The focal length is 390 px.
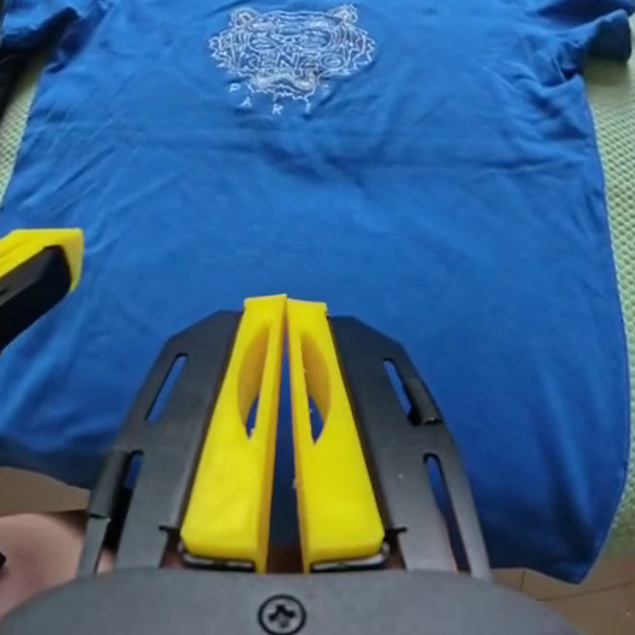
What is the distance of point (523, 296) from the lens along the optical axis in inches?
7.56

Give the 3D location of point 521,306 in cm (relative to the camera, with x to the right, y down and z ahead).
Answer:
(10.6, -0.6, 19.1)

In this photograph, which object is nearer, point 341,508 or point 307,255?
point 341,508

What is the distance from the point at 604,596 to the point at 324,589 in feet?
2.878

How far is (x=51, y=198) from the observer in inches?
8.62

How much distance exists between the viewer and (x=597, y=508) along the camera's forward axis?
0.566 ft

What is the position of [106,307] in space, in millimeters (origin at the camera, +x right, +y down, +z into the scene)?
(-118, -6, 202)

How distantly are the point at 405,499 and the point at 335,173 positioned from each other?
190 mm

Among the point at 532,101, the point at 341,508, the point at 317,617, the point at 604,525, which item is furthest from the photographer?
the point at 532,101

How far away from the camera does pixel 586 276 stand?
189 millimetres

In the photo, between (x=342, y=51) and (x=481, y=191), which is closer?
(x=481, y=191)

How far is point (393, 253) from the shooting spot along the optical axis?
0.203m

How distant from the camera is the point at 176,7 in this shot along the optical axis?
0.825ft

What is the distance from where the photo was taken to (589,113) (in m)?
0.206

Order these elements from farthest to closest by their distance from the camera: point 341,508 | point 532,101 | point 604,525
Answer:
point 532,101
point 604,525
point 341,508

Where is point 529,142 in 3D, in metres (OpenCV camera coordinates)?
(0.131, -0.106, 0.209)

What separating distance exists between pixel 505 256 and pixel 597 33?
0.197 metres

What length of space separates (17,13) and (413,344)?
0.389 m

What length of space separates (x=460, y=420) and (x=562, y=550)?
0.115 m

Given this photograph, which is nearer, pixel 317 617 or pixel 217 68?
pixel 317 617

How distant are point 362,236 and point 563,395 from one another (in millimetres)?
134

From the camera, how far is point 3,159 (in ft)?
0.756

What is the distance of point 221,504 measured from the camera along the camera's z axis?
2.53 inches
